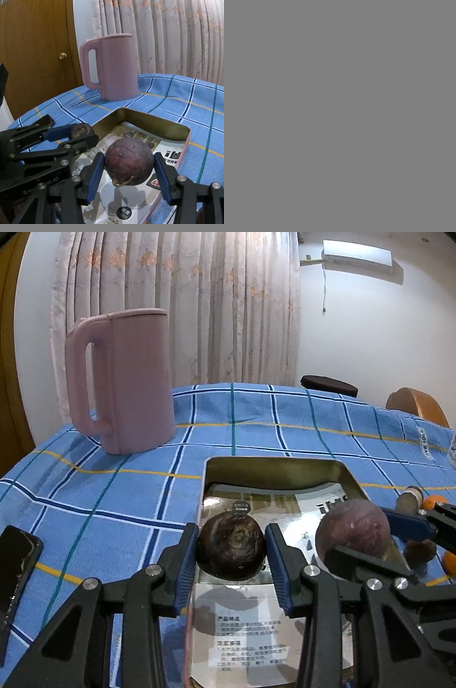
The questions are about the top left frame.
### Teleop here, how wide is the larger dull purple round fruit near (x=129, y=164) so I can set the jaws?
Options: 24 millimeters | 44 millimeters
44 millimeters

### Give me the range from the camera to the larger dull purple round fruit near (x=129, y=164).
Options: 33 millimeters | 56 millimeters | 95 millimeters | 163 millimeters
95 millimeters

